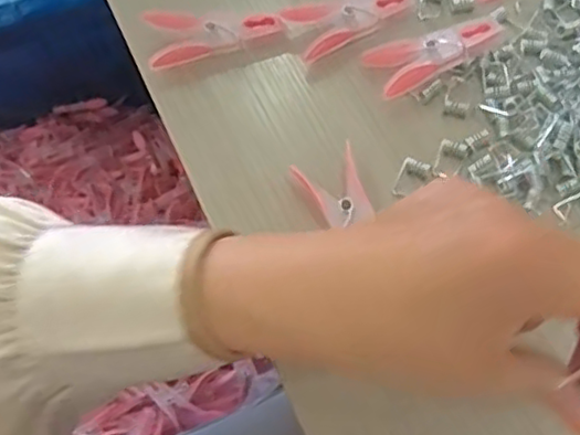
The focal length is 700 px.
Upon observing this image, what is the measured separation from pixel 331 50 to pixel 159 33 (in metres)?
0.097

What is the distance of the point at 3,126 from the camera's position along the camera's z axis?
108.8 cm

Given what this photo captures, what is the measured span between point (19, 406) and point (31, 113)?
0.856 m

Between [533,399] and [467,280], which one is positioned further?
[533,399]

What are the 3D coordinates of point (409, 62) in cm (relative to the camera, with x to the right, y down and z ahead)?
(6.6, -8.4, 38.1)

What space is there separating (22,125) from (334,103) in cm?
80.9

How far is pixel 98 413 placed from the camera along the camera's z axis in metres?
0.760

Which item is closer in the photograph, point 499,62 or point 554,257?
point 554,257

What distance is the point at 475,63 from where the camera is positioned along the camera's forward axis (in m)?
0.388

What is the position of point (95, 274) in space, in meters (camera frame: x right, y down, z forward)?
(-0.071, 0.021, 0.270)

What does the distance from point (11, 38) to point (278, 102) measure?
2.172 feet

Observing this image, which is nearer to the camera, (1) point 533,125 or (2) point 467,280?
(2) point 467,280

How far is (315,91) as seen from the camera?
401 mm

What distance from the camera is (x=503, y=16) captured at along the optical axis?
1.337 ft

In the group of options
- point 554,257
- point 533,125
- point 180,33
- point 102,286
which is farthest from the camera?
point 180,33

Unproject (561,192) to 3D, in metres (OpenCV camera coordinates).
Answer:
(0.139, -0.013, 0.343)

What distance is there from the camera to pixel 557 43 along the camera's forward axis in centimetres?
39.1

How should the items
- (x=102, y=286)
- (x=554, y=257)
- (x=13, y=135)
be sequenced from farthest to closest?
(x=13, y=135) → (x=102, y=286) → (x=554, y=257)

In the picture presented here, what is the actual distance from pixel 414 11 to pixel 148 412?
53.4cm

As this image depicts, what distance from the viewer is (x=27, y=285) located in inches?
11.07

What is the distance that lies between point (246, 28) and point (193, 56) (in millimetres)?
34

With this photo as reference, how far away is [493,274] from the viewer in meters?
0.213

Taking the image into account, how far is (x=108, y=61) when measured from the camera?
103.8 centimetres
